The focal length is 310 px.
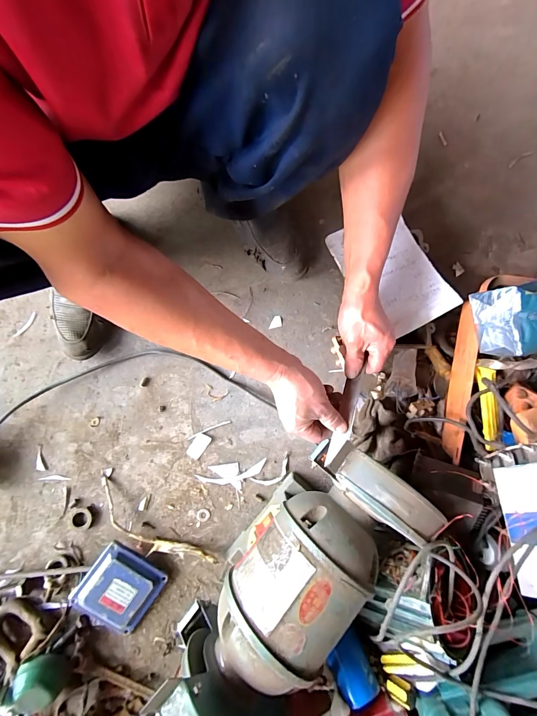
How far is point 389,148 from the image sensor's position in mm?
345

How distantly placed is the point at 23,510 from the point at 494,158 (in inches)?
44.95

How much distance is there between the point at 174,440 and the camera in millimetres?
555

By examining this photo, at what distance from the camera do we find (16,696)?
17.24 inches

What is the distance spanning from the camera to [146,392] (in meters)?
0.57

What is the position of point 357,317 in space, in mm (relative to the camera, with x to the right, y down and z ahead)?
(116, -53, 409)

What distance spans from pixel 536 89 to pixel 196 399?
1.02 metres

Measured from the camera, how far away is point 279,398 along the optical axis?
15.82 inches

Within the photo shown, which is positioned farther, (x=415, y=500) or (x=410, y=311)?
(x=410, y=311)

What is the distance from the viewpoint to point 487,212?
648 mm

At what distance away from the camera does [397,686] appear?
38.4 cm

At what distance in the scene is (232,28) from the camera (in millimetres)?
206

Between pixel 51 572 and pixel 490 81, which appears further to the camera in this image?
pixel 490 81

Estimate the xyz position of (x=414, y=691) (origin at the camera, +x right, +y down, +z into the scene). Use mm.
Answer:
(177, 404, 382)

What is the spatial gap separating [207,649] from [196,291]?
0.42 meters

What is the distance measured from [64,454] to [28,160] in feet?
1.64

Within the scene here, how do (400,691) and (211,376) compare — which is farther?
(211,376)

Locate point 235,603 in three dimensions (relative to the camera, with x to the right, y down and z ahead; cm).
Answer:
(-3.7, 27.1, 34.8)

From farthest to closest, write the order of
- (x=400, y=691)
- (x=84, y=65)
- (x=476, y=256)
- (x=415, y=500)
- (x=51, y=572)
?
(x=476, y=256) > (x=51, y=572) > (x=400, y=691) > (x=415, y=500) > (x=84, y=65)

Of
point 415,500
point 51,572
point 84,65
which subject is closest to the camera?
point 84,65

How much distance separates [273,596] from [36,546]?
441 millimetres

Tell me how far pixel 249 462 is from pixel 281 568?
0.707ft

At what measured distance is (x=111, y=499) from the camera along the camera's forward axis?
0.53 metres
